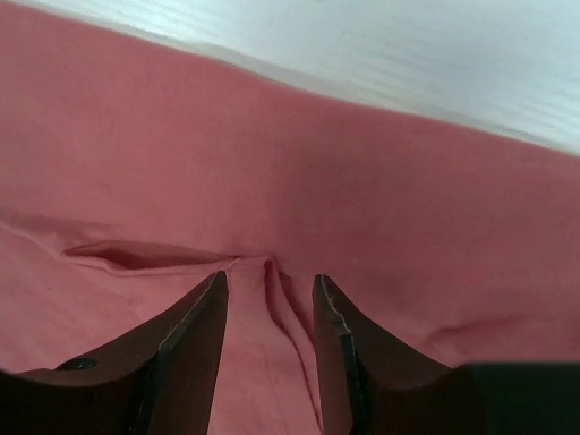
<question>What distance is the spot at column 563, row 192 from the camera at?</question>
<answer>0.149 meters.</answer>
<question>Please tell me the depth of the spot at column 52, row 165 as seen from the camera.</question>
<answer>0.218 meters.</answer>
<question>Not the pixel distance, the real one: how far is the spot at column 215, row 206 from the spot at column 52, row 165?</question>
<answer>0.090 meters.</answer>
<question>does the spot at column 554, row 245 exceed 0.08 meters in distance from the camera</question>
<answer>Yep.</answer>
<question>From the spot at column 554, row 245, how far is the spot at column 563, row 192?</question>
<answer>0.019 meters.</answer>
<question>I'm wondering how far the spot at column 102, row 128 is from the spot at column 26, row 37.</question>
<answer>0.055 meters.</answer>
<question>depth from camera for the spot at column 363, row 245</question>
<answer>0.175 meters.</answer>
